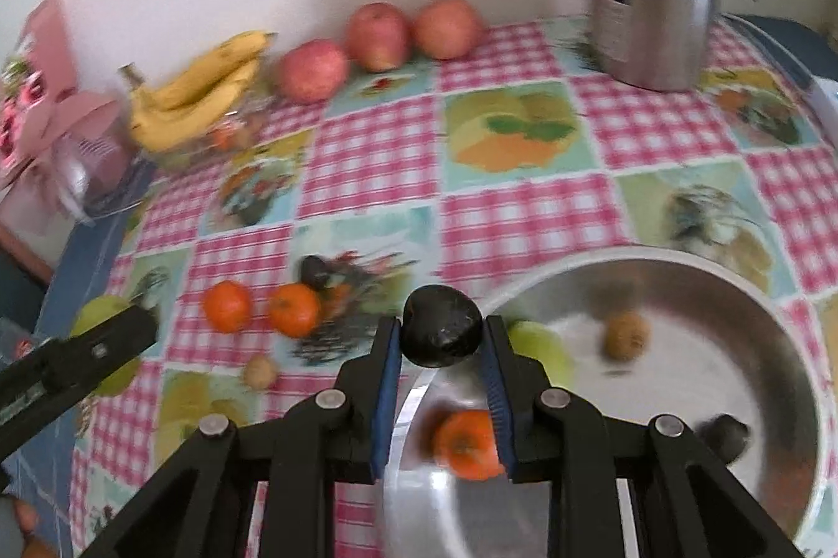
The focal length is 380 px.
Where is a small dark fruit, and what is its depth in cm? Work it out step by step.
Location: (442, 325)
Edge pixels: (436, 368), (447, 286)
Size in the image = √((447 - 436)² + (368 - 286)²) = 83 px
Real size ≈ 2.6 cm
Depth = focal length · real size / size in the image = 380 · 2.6 / 83 = 11.9 cm
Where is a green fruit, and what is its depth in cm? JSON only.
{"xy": [541, 347], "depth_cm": 17.1}
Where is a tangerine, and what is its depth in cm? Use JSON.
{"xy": [470, 443], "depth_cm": 15.4}
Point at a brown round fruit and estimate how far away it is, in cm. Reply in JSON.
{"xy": [626, 334], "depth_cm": 17.1}
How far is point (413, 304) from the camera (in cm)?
11.7
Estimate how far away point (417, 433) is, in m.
0.171
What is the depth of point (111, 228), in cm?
40.7
